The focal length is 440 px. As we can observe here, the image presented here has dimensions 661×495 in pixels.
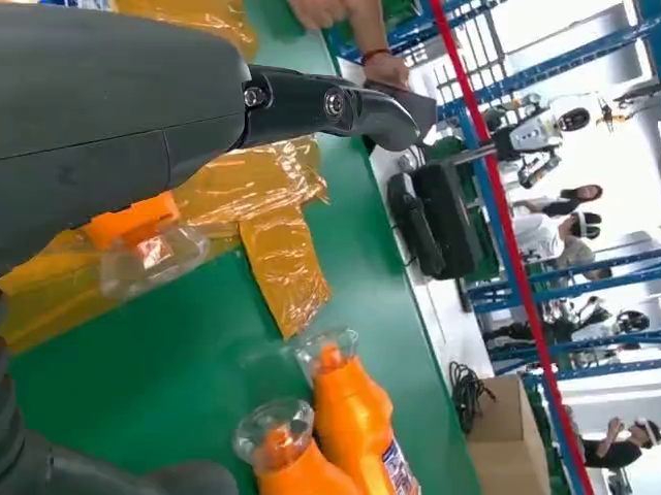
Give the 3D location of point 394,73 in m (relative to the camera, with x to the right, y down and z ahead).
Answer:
(0.130, -0.361, 0.923)

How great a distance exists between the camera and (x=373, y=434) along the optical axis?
13.64 inches

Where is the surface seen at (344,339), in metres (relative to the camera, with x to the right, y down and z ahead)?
(0.012, 0.081, 0.389)

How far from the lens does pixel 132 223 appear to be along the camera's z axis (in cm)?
21.9

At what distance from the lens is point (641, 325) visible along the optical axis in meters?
3.35

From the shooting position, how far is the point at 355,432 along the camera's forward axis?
13.57 inches

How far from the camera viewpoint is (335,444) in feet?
1.14

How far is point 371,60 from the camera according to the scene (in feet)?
3.05

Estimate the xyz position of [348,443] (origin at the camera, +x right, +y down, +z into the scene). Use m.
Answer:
(0.014, 0.153, 0.343)

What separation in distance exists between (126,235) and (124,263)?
0.01m

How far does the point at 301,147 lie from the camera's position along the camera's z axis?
0.56m

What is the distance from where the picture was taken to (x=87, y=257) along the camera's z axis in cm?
24.6

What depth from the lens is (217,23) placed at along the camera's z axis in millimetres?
455
